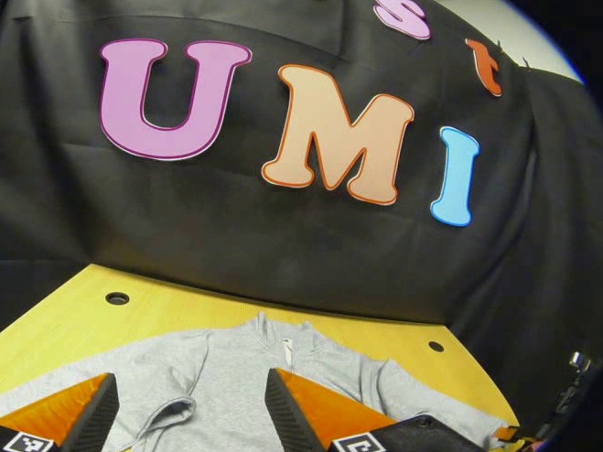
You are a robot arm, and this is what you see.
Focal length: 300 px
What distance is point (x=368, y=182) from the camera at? 64.0cm
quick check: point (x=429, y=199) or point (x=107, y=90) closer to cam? Point (x=107, y=90)
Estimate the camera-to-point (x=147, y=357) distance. 34.8cm
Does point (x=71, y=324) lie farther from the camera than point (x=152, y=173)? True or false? False
